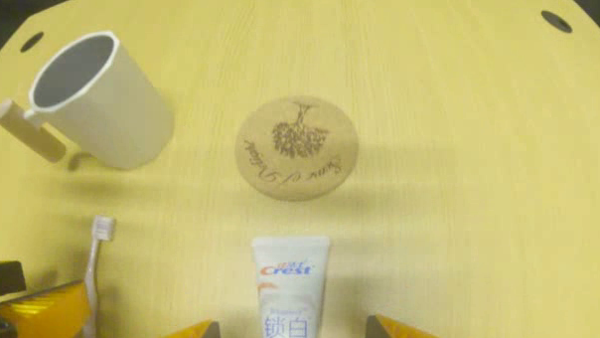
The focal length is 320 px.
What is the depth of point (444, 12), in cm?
29.1
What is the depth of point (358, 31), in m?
0.282
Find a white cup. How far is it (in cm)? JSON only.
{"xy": [95, 98], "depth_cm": 15.8}
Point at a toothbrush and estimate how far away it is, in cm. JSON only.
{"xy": [104, 223], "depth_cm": 21.5}
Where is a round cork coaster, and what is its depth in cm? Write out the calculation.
Location: (299, 138)
Opposite edges: (235, 148), (357, 148)
Apparent size = 357 - 235 = 122 px
True size: about 9.0 cm
Depth = focal length * true size / apparent size = 320 * 9.0 / 122 = 23.6 cm
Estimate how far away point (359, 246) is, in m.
0.201
